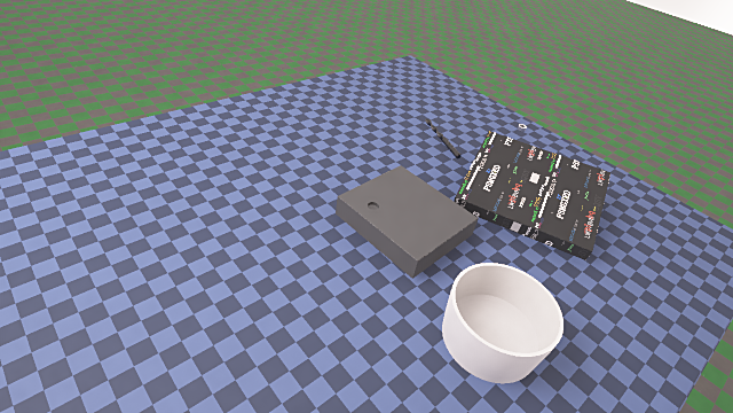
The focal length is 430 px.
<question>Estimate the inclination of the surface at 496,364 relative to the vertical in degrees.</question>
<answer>4°</answer>
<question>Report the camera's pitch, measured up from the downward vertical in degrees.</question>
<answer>49°</answer>
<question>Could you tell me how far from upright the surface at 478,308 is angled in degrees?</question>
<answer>90°</answer>
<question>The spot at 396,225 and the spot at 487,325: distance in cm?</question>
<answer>10.5 centimeters</answer>
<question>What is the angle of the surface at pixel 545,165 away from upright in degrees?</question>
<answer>77°</answer>
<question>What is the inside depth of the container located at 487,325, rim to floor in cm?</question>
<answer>3.1 centimeters</answer>
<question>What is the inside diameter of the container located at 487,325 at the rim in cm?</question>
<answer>7.0 centimeters</answer>
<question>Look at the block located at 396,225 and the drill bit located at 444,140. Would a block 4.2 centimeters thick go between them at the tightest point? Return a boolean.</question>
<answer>true</answer>
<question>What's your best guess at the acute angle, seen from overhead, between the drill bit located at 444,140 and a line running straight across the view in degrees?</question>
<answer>70°</answer>
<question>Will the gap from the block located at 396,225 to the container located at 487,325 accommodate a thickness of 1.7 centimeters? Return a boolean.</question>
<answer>true</answer>
